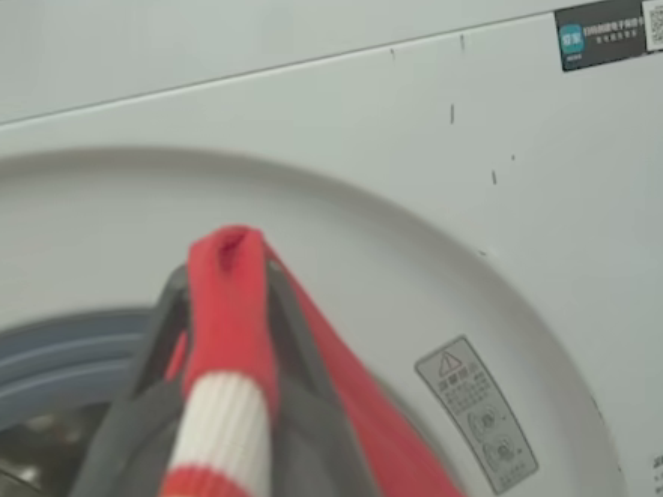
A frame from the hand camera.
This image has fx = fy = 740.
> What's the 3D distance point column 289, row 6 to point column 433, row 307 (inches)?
They're about 5.4 inches apart.
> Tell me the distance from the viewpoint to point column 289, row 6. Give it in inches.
Looks like 10.1 inches.
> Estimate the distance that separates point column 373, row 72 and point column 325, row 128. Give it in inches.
Estimated: 1.1 inches.
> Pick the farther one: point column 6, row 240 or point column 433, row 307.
Point column 433, row 307 is deeper.
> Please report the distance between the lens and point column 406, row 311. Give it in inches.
About 12.4 inches from the camera.
